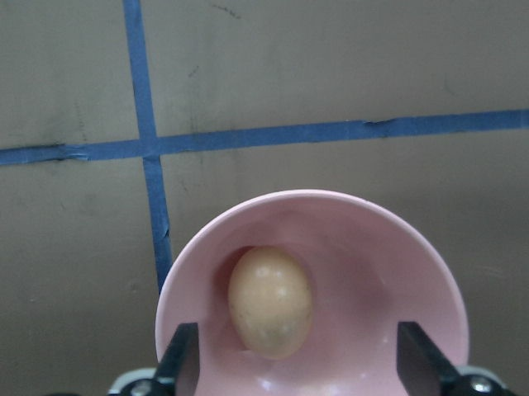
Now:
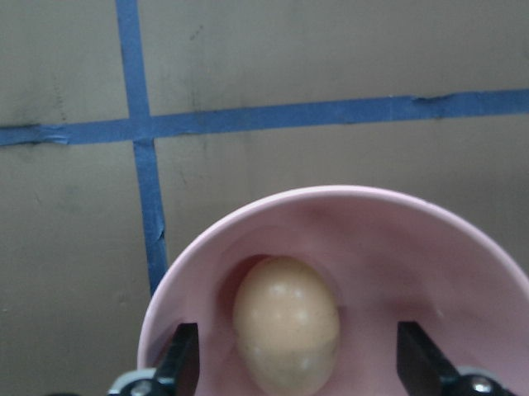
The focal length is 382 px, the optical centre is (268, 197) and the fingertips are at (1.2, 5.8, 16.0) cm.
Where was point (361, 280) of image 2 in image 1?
[327, 264]
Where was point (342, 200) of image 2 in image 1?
[309, 201]
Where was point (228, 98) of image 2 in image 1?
[220, 122]
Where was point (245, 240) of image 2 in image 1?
[235, 234]
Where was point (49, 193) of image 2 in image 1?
[71, 200]
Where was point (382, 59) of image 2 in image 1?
[339, 93]
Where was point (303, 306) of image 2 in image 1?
[283, 283]
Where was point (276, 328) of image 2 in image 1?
[263, 299]
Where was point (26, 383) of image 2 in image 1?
[50, 364]
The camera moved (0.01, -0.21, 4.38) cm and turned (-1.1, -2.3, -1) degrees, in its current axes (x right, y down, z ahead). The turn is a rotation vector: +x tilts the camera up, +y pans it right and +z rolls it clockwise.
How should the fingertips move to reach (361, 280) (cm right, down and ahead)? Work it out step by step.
Same point in image 1: (327, 264)
Lens distortion: small
Corrected for the turn = (327, 264) rotated by (1.1, 2.3, 1) degrees = (341, 258)
Parallax in y = 258 − 280 = -22 px
Pixels from centre = 258 − 197 = 61 px
Depth = (focal length × move down − pixels from centre × move ahead) / parallax = (382 × (-0.21) − 61 × 4.38) / (-22) = (-80.22 − 267.18) / (-22) = -347.4 / (-22) = 15.8 cm
Right of the camera = (x − centre x) × depth / focal length = (361 − 268) × 15.8 / 382 = 3.8 cm
Down from the camera = (y − centre y) × depth / focal length = (280 − 197) × 15.8 / 382 = 3.4 cm
From the fingertips = (right, down, depth) − fingertips = (3.8, 3.4, 15.8) − (1.2, 5.8, 16.0) = (2.6, -2.4, -0.2) cm
Between the fingers? no
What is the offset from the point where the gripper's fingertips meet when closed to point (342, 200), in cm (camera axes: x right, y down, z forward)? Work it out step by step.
Same point in image 1: (309, 201)
Lens distortion: small
Corrected for the turn = (309, 201) rotated by (1.1, 2.3, 1) degrees = (325, 195)
Parallax in x = 325 − 342 = -17 px
Pixels from centre = 325 − 268 = 57 px
Depth = (focal length × move right − pixels from centre × move ahead) / parallax = (382 × 0.01 − 57 × 4.38) / (-17) = (3.82 − 249.66) / (-17) = -245.84 / (-17) = 14.5 cm
Right of the camera = (x − centre x) × depth / focal length = (342 − 268) × 14.5 / 382 = 2.8 cm
Down from the camera = (y − centre y) × depth / focal length = (200 − 197) × 14.5 / 382 = 0.1 cm
From the fingertips = (right, down, depth) − fingertips = (2.8, 0.1, 14.5) − (1.2, 5.8, 16.0) = (1.6, -5.7, -1.5) cm
Between the fingers? no
